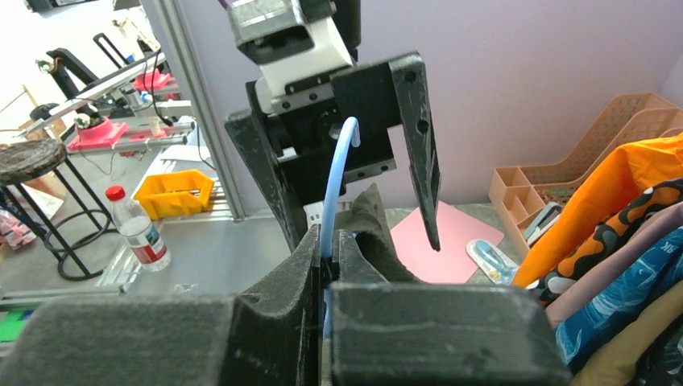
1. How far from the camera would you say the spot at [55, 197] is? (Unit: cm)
225.7 cm
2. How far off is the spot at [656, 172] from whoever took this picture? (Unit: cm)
41.6 cm
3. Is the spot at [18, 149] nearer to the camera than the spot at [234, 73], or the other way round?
The spot at [234, 73]
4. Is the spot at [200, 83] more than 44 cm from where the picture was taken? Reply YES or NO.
YES
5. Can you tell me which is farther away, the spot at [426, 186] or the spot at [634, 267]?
The spot at [634, 267]
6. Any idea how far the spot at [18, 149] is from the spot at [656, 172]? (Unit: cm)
223.7 cm
